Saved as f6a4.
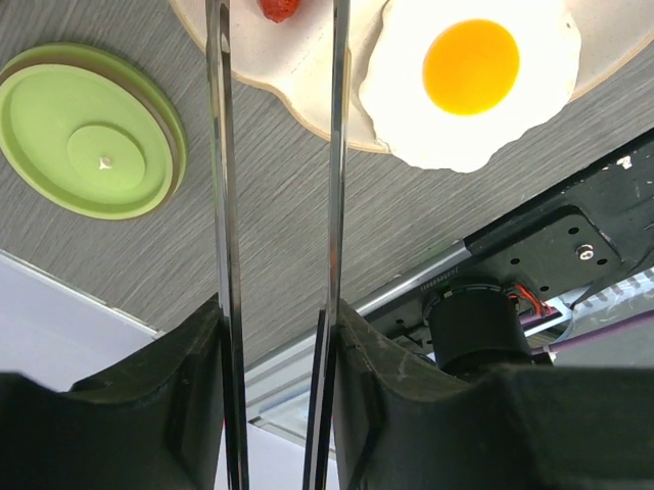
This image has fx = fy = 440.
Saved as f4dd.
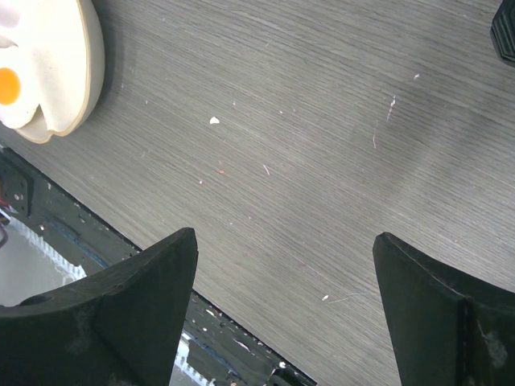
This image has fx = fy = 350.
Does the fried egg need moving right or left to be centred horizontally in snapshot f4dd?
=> right
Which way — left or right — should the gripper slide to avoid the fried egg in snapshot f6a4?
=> left
